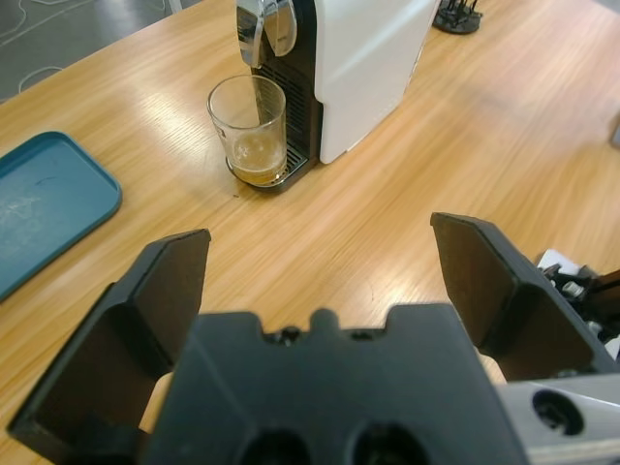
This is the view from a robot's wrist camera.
1. Say the depth of the spot at pixel column 10, row 275. Answer in inches. A rough figure will do. Leave out the unit.
12
2. Estimate the camera's range to the spot at pixel column 63, row 266. Answer in inches. A rough figure will do. Leave out the unit.
12
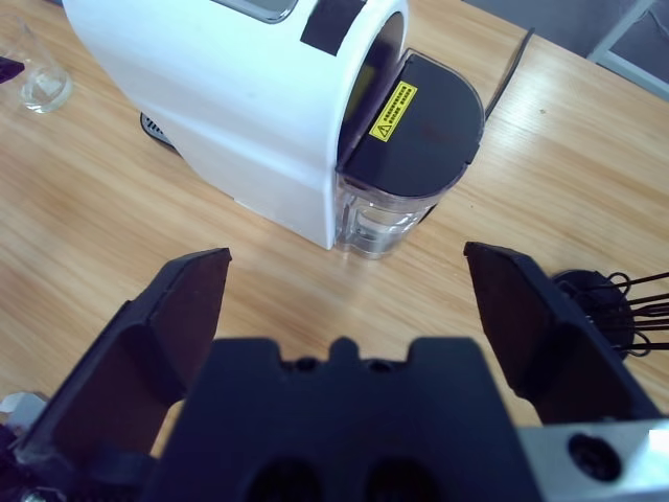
3. Say the depth of the white coffee machine near column 241, row 94. Answer in inches. A rough figure will do. Leave out the unit.
7
4. Estimate the camera's range to the spot at pixel column 136, row 349. Answer in inches. A rough figure will do. Leave out the unit.
3
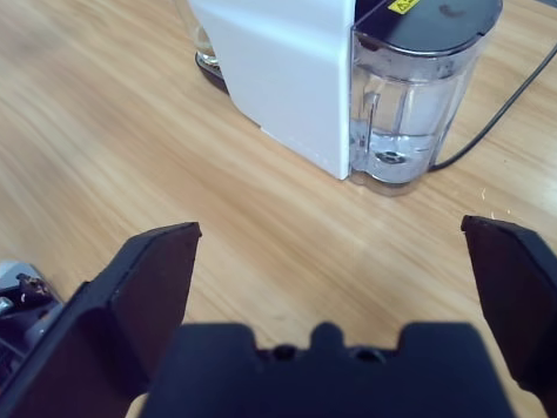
5. Say the depth of the spot at pixel column 448, row 199. Answer in inches. A rough figure will do. Leave out the unit.
14
6. Estimate the camera's range to the spot at pixel column 491, row 265. Answer in inches. A rough figure will do. Leave out the unit.
4
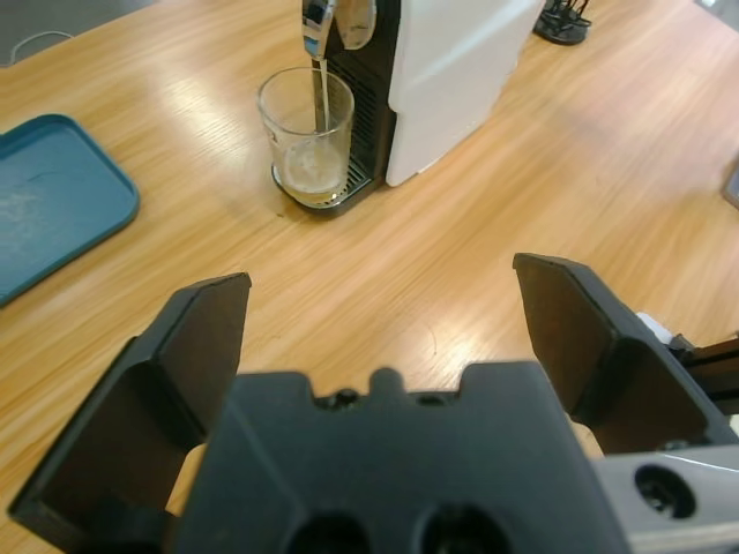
7. Say the depth of the spot at pixel column 21, row 124. Answer in inches. A rough figure will do. Leave out the unit.
13
8. Estimate the camera's range to the coffee near column 308, row 178. Answer in inches. A rough figure will do. Leave out the unit.
12
